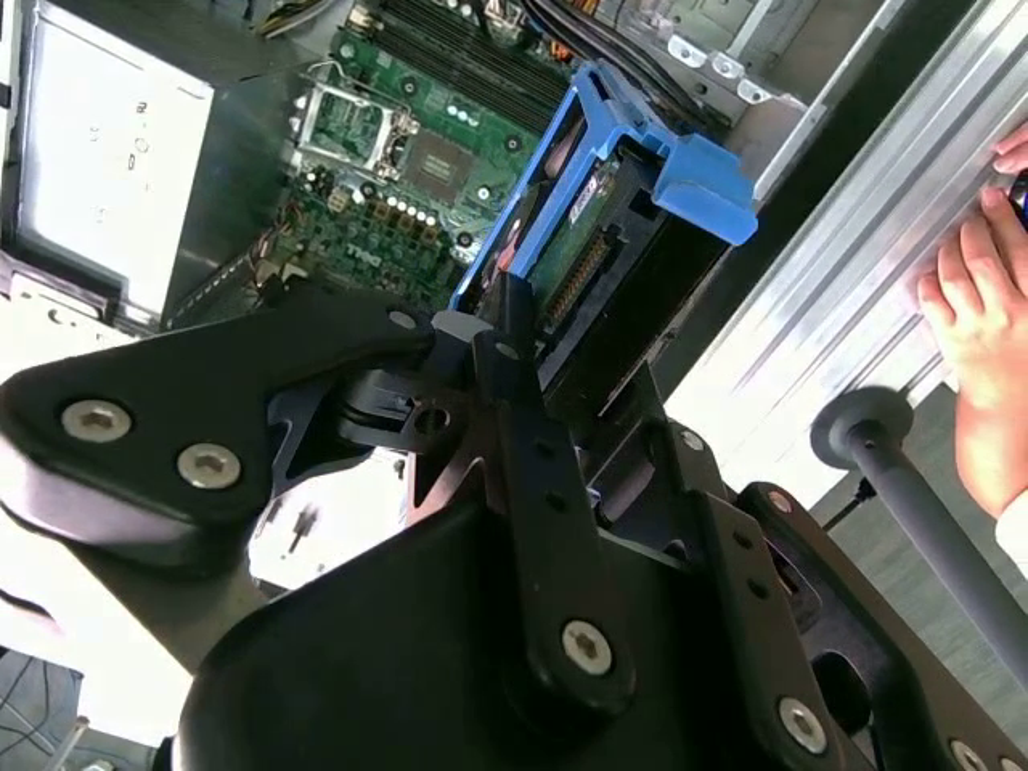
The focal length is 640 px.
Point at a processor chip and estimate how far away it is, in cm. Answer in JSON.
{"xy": [437, 161], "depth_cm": 42.7}
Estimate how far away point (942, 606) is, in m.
1.883
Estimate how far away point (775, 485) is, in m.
0.123
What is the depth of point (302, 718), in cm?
5.3
